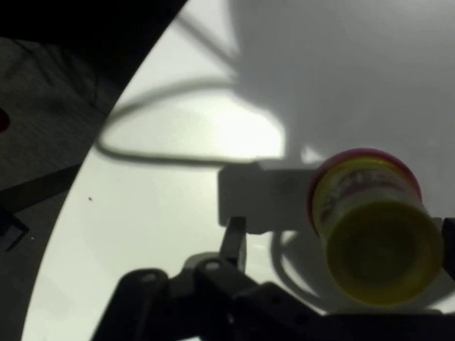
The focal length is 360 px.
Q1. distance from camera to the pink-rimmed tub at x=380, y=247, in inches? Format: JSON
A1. {"estimate_in": 4.8}

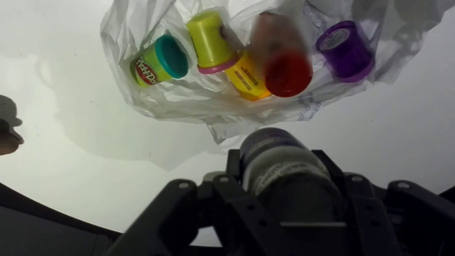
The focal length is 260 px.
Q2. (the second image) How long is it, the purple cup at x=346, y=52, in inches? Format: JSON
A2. {"estimate_in": 2.5}

